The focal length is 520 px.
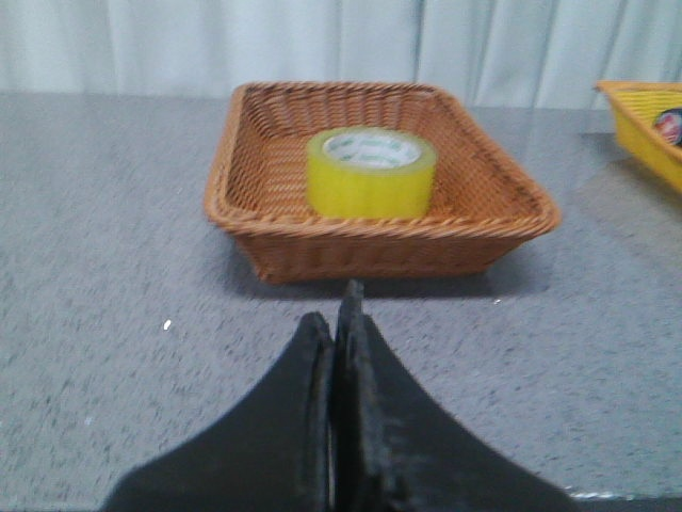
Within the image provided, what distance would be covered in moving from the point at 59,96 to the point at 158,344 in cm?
57.2

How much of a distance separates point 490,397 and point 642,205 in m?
0.332

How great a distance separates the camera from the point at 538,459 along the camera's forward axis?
0.857 ft

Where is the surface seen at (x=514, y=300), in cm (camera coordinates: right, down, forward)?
(12.3, 4.9, 37.5)

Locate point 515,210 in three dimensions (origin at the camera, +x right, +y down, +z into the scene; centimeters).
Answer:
(12.9, -1.6, 39.0)

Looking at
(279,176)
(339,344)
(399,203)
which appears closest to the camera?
(339,344)

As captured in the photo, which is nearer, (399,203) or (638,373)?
(638,373)

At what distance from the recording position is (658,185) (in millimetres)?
562

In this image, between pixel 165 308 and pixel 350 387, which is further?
pixel 165 308

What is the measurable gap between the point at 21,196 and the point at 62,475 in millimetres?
317

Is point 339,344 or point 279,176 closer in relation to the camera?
point 339,344

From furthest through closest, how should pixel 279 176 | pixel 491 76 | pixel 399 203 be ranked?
pixel 491 76 → pixel 279 176 → pixel 399 203

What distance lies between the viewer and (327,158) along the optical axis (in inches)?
16.49

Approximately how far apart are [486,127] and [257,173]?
1.211 ft

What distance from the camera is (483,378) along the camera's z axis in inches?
12.10

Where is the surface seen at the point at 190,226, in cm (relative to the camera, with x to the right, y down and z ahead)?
(-12.8, -0.5, 44.1)

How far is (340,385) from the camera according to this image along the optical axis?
0.103 m

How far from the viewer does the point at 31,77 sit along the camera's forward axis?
0.735 meters

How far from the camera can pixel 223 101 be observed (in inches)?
29.85

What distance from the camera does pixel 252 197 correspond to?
438mm

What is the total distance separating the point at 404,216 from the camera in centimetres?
42.3

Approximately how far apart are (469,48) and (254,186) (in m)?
0.453

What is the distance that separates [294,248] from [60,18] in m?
0.575
